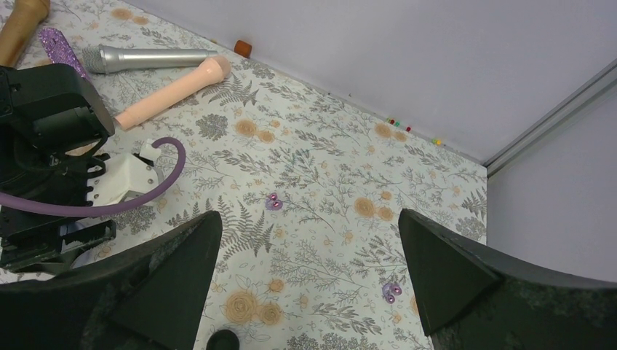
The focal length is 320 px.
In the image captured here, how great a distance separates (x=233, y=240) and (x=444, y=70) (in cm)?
49.0

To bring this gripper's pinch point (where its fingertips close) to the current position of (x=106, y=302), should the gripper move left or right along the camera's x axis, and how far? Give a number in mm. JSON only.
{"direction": "left", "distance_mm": 43}

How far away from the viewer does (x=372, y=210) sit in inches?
22.14

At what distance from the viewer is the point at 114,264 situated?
84 millimetres

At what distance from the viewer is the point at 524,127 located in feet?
2.056

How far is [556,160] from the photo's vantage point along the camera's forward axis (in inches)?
21.79

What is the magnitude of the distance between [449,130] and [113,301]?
723 millimetres

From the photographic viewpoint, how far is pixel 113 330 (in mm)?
70

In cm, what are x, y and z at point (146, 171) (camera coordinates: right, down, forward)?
(-17.8, -0.7, 33.8)

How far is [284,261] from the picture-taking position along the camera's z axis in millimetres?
474

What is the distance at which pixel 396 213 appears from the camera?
0.574m

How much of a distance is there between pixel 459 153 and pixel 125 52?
710mm

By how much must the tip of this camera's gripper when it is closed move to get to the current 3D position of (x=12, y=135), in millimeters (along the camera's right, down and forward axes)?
(-232, -51, 93)

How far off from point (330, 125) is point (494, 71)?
315 millimetres

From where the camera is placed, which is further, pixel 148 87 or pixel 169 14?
pixel 169 14

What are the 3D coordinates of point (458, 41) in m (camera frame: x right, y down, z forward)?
(0.257, -0.239, 0.547)

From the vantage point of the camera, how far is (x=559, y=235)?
485 mm

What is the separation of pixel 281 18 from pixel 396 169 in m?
0.377

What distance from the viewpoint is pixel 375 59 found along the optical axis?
62.1 cm

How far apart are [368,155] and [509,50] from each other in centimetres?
29.9

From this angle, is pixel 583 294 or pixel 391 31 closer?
pixel 583 294

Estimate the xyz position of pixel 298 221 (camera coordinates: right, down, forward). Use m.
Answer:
(-0.021, 0.070, 0.515)

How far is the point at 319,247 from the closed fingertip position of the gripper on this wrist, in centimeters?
36.2

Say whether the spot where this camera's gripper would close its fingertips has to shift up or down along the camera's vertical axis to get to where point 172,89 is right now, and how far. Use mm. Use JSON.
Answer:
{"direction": "up", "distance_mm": 175}

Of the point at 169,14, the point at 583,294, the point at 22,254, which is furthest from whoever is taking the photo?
the point at 169,14

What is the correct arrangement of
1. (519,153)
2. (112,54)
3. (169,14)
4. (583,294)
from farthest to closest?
(169,14)
(519,153)
(112,54)
(583,294)

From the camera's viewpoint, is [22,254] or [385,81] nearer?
[22,254]
